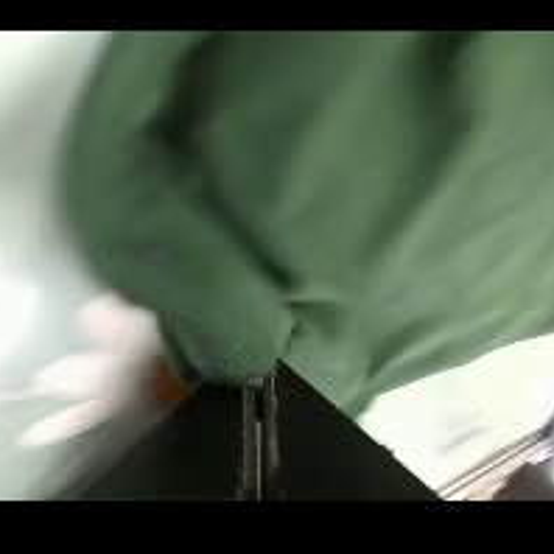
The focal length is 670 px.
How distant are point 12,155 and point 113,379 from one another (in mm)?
86

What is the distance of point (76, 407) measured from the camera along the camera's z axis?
0.688 ft

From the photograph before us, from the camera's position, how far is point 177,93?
0.564ft

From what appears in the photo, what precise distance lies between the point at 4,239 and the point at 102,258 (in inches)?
1.14

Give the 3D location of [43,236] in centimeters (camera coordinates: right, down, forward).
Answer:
(-5.9, -1.0, 17.0)

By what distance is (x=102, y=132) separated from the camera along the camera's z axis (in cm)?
16.5

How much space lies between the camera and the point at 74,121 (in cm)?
15.9

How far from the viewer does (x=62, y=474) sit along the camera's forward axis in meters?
0.221

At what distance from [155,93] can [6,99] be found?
0.037m

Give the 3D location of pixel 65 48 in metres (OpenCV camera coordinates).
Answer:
(-0.047, -0.051, 0.149)

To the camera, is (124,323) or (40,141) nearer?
(40,141)

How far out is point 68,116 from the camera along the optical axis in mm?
157

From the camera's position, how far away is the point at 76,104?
15.8cm

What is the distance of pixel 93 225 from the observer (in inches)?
6.98

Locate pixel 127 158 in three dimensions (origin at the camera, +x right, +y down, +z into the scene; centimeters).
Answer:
(-3.9, -3.1, 17.3)

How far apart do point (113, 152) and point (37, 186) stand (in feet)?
0.067

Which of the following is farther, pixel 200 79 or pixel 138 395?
pixel 138 395

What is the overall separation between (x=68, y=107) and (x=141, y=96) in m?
0.019

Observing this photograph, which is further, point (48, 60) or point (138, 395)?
point (138, 395)

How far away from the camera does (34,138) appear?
0.509ft

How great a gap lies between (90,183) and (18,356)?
5.3 cm
